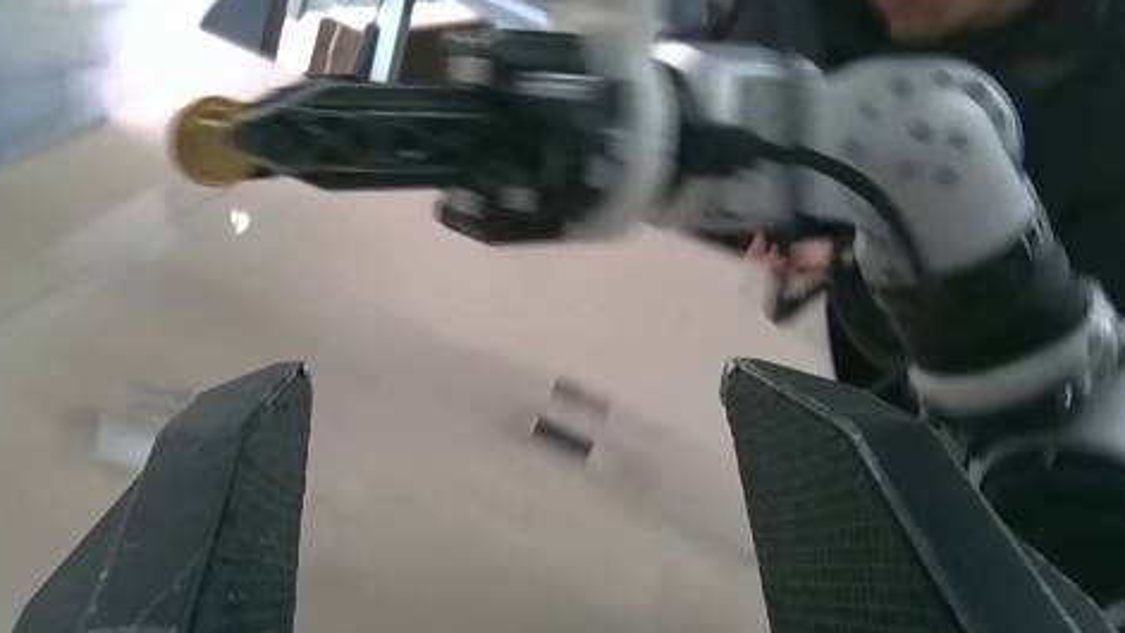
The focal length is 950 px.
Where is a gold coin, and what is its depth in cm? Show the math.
Location: (201, 151)
Endpoints: (196, 100), (223, 185)
Size in pixels = √((223 − 196)² + (185 − 100)²) = 89 px
Real size ≈ 2.6 cm
Depth = focal length × real size ÷ size in pixels = 950 × 2.6 ÷ 89 = 27.8 cm
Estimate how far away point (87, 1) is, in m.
0.474
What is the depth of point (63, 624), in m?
0.062
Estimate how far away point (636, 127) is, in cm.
27.8
